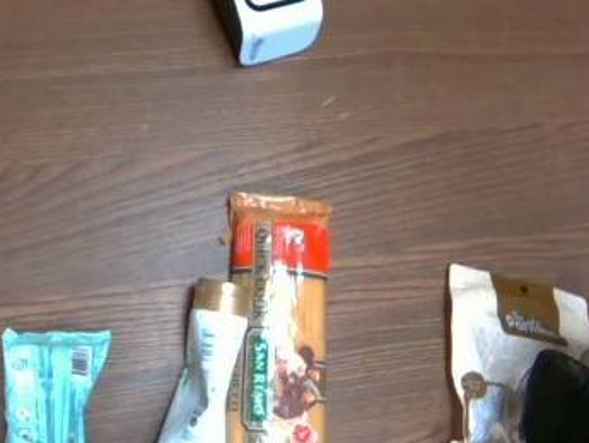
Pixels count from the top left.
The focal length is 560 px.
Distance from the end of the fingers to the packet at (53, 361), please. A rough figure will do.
~0.38 metres
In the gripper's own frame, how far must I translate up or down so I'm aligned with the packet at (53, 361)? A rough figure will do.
down by 0.24 metres
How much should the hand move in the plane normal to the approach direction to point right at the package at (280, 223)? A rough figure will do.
right by 0.05 metres / down by 0.18 metres
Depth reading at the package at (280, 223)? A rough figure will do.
~0.50 metres
